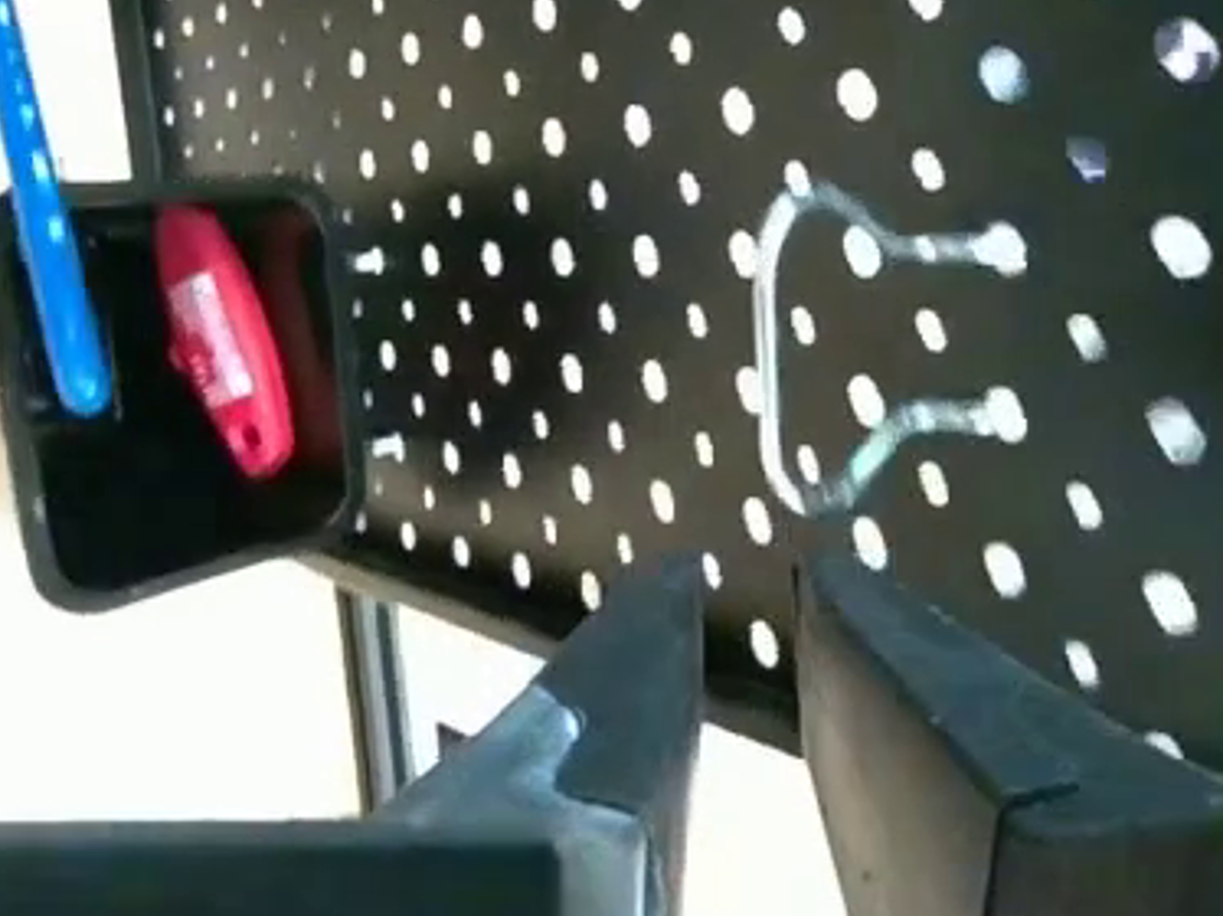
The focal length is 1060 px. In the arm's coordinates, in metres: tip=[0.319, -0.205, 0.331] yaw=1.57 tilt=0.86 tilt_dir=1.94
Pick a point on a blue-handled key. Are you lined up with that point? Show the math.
Blue-handled key: pixel (27, 188)
Where the gripper would land, going straight down: (58, 439)
Error right in the picture ≈ -0.013 m
Error up in the picture ≈ 0.054 m
Picture right, in the arm's axes = (cos(yaw), sin(yaw)) = (cos(1.57), sin(1.57)) = (0.001, 1.000)
Picture up, in the arm's axes = (-sin(yaw), cos(yaw)) = (-1.000, 0.001)
Move = error right * picture right + error up * picture up = -0.013 * (0.001, 1.000) + 0.054 * (-1.000, 0.001) = (-0.054, -0.013) m
Target = tip + move = (0.319, -0.205) + (-0.054, -0.013) = (0.265, -0.218) m
Length of the move = sqrt((-0.054)^2 + (-0.013)^2) = 0.056 m
Lined up (within 0.02 m)? 0.056 >= 0.02, so no
